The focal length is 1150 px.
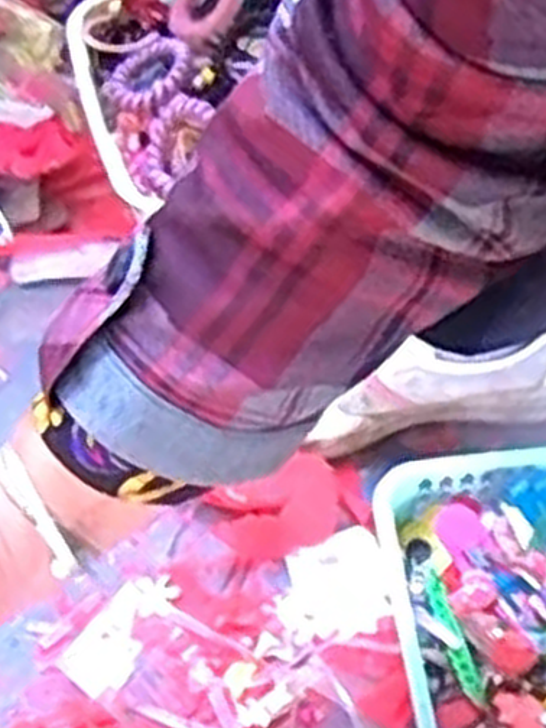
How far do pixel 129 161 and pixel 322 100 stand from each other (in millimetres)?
354

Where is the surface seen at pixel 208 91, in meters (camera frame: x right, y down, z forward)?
(-0.040, -0.160, 0.700)

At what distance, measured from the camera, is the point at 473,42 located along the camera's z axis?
31.0 cm

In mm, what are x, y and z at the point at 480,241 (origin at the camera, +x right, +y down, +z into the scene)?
(65, -38, 382)

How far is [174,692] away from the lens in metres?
0.594

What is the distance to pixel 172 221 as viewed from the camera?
0.406 meters

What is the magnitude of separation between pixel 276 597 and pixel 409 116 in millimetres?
346

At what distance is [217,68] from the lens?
701mm

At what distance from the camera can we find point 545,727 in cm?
52.8

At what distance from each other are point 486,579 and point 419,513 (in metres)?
0.059

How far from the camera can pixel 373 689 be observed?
0.582 m

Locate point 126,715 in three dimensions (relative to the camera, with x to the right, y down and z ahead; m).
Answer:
(-0.075, 0.182, 0.578)

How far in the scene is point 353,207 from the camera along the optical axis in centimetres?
37.2

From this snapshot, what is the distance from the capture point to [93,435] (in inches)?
16.36

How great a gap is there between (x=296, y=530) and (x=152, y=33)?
323 millimetres

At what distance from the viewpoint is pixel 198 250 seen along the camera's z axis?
0.396 m
